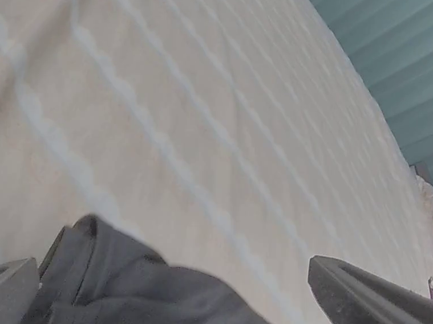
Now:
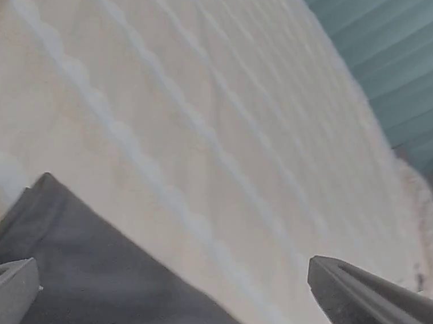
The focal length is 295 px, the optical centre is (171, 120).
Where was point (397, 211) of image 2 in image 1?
[411, 226]
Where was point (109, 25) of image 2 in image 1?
[150, 52]
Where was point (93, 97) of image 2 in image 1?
[140, 111]
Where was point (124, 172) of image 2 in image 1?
[163, 172]
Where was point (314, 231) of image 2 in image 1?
[324, 236]
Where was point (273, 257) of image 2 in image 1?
[285, 253]
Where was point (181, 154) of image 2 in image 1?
[208, 160]
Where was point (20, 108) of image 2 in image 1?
[86, 119]
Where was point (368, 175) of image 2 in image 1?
[381, 189]
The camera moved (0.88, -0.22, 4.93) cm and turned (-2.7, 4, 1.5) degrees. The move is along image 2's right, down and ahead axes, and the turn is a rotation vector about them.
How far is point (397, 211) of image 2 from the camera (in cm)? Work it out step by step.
In image 1: (411, 226)
Lens distortion: too large to triangulate
Depth by eye ≈ 76.1 cm
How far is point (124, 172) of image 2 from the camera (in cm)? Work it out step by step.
In image 1: (163, 172)
Lens distortion: small
With the camera's turn undone = (163, 172) rotated by (2.7, -4, -1.5) degrees = (144, 158)
Parallax in x = 144 − 124 = 20 px
Pixels from centre = 144 − 171 = -27 px
Depth = (focal length × move right − pixels from centre × move ahead) / parallax = (295 × 0.88 − (-27) × 4.93) / 20 = (259.6 − (-133.11)) / 20 = 392.71 / 20 = 19.6 cm
